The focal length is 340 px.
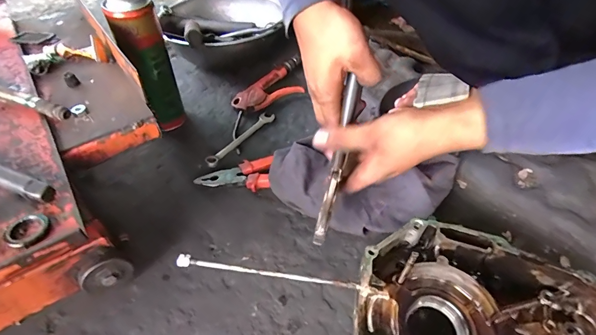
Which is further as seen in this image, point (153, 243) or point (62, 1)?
point (62, 1)

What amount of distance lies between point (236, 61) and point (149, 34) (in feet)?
0.730

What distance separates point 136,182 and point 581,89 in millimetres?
534

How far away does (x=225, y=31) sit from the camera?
70.7 cm

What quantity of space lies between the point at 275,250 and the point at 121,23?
14.00 inches

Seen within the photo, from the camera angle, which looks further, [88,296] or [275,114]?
[275,114]

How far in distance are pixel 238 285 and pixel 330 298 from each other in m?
0.103

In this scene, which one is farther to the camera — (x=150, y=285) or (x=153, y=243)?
(x=153, y=243)

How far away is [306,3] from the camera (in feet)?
1.046

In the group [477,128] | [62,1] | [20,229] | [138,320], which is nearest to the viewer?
[20,229]

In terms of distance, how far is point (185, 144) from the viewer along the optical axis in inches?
21.98

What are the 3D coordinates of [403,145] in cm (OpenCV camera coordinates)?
(9.6, -2.0, 31.4)

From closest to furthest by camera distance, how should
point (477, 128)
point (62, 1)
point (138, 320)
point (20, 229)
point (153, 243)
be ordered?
point (20, 229) < point (477, 128) < point (138, 320) < point (153, 243) < point (62, 1)

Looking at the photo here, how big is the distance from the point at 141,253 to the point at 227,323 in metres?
0.139

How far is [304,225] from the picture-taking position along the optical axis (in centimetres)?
45.0

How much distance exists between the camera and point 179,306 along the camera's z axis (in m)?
0.375

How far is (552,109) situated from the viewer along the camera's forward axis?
0.278 metres

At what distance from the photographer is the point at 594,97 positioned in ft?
0.890

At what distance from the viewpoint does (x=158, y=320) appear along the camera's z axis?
365 mm

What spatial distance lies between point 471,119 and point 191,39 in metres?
0.450

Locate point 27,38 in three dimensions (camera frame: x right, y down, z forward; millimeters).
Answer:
(-358, -170, 456)

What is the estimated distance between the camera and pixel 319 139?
34.0cm

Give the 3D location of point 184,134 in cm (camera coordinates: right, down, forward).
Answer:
(-18.8, -5.5, 57.2)
